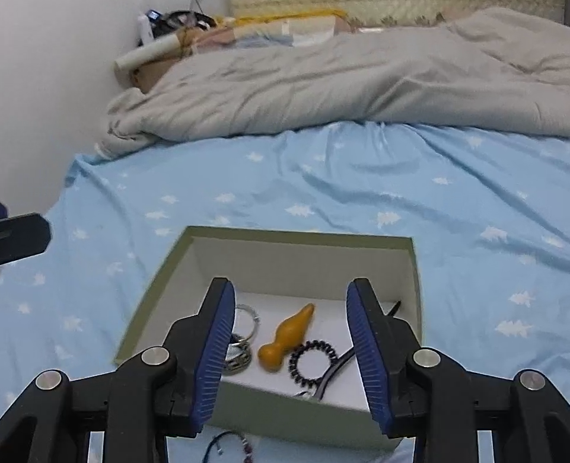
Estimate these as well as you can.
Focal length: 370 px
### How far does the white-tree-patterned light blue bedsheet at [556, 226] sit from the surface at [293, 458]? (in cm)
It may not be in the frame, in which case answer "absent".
My estimate is 46.8 centimeters.

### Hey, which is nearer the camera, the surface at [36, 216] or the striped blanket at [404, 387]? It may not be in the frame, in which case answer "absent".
absent

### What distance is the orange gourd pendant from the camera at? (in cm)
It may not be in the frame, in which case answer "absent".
About 37.8 centimeters.

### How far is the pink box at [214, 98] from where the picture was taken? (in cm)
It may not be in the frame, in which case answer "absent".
absent

